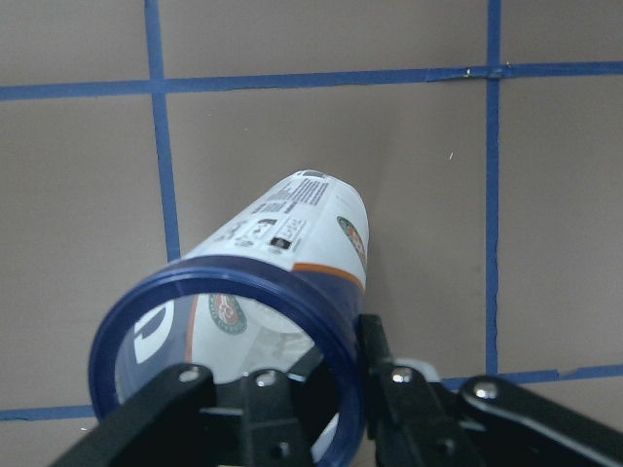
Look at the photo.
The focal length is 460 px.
fingertips to the tennis ball bucket located at x=291, y=244:
40 mm
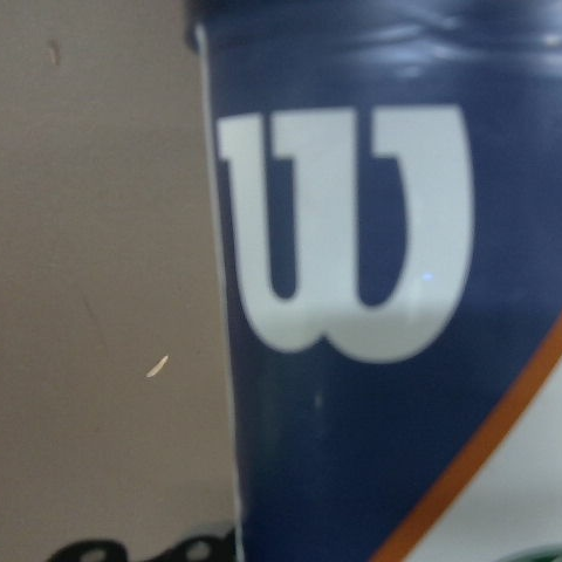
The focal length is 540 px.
fingertips to the label located at x=430, y=293:
61 mm
